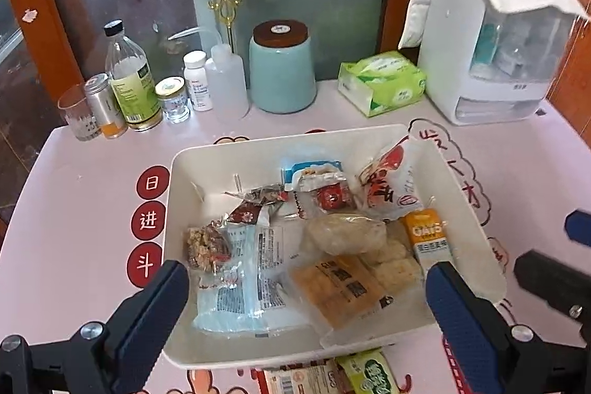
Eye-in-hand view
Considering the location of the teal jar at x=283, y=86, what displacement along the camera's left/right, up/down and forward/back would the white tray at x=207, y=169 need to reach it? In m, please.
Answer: Right by 0.088 m, up by 0.135 m, forward by 0.110 m.
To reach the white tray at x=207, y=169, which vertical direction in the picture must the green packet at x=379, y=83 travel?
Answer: Down.
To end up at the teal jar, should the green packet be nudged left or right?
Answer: Left.
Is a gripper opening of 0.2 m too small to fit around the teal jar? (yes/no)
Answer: No.
